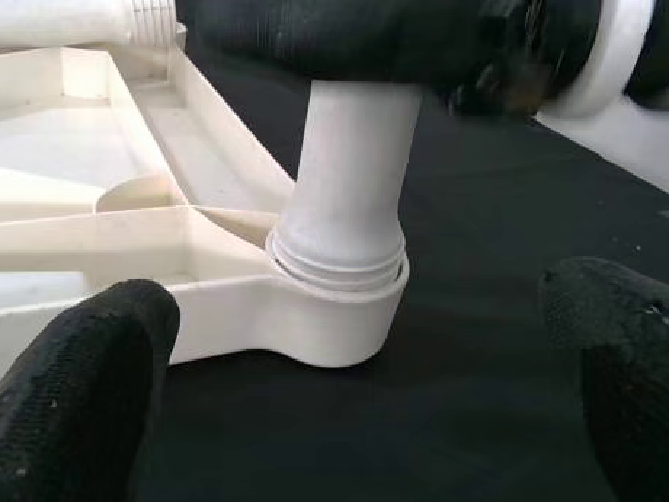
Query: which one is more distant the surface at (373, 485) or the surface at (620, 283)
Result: The surface at (373, 485)
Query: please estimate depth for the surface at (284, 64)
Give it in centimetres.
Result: 14.1 centimeters
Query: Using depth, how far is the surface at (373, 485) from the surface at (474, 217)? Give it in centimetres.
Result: 21.2 centimeters
